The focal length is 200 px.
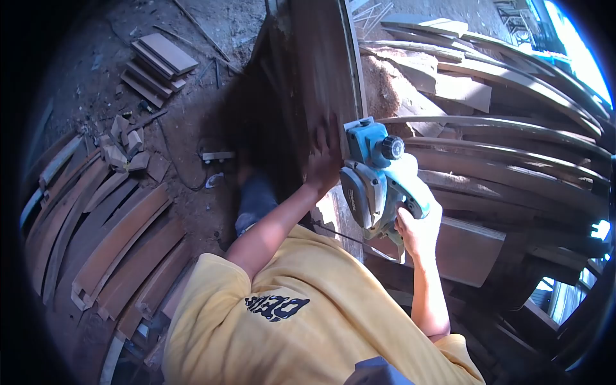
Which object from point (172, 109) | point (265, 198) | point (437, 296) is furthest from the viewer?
point (172, 109)

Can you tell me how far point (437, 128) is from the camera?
925 millimetres

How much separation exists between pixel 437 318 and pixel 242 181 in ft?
2.773

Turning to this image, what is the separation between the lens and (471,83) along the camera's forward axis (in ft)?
2.319

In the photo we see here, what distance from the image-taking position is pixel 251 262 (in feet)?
1.206

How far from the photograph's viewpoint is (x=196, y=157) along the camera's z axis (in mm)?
1001

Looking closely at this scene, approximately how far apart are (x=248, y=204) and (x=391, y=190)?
1.434 ft

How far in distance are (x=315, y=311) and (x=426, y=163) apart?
3.759ft

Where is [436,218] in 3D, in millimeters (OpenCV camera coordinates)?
(203, 32, 309)

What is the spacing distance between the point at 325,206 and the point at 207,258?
1.512ft

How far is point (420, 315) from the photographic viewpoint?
1.108 feet

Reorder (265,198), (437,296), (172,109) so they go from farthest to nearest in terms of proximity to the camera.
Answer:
(172,109) → (265,198) → (437,296)

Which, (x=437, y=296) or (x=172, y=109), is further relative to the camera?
(x=172, y=109)

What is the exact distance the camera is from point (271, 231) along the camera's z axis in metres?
0.400

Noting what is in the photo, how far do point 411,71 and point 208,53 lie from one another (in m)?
1.195

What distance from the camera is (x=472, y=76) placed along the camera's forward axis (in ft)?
2.412

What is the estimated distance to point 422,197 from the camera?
1.002 feet

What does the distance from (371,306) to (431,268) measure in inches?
6.00

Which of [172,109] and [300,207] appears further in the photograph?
[172,109]

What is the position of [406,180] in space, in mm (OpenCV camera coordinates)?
(143, -34, 318)

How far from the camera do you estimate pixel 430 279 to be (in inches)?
12.42

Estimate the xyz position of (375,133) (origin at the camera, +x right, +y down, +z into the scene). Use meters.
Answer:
(0.097, -0.124, 0.341)
